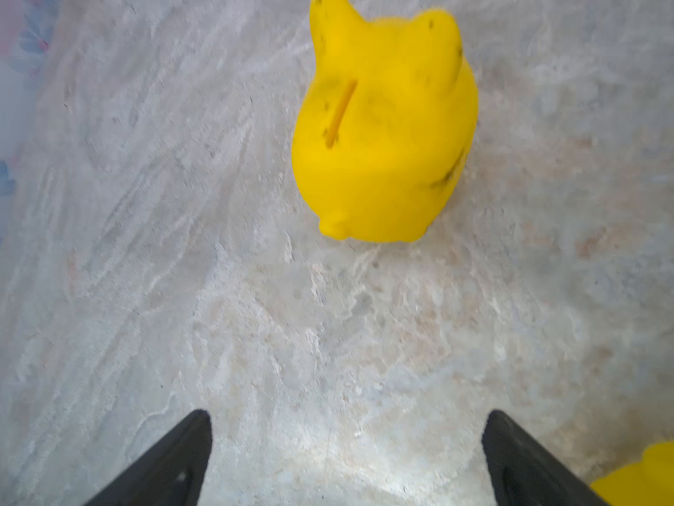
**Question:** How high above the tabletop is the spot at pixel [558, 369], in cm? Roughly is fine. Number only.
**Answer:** 0

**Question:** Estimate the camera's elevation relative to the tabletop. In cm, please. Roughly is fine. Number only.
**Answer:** 22

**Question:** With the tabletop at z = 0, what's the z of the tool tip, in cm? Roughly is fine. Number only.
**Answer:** 13

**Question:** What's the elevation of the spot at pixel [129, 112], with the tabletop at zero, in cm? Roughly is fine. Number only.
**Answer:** 0

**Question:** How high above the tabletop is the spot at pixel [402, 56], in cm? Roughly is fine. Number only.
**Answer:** 11

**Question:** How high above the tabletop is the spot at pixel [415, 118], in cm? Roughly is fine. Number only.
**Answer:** 10

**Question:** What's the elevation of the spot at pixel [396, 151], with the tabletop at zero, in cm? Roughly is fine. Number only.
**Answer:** 9

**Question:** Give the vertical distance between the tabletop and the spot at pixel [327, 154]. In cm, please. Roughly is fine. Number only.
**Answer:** 10

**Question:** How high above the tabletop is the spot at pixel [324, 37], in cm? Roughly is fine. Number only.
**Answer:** 10

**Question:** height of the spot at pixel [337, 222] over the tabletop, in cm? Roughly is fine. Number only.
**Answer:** 8

